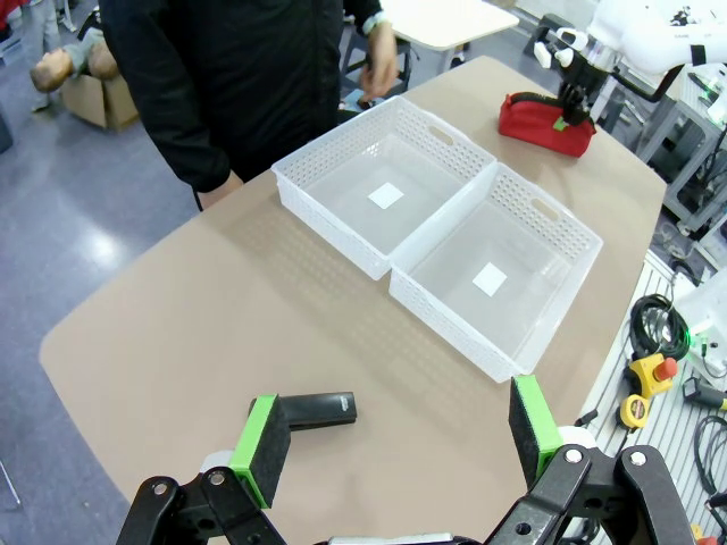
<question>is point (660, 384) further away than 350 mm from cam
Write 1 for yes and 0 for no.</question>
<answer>1</answer>
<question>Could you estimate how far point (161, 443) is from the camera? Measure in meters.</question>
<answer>It's roughly 0.409 m from the lens.</answer>
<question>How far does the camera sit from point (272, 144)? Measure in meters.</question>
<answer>I'd say 0.712 m.</answer>
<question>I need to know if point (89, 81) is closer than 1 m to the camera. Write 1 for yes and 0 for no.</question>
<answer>0</answer>
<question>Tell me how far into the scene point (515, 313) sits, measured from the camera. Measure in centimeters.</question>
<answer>About 56.6 cm.</answer>
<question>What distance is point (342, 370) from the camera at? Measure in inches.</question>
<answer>Around 19.2 in.</answer>
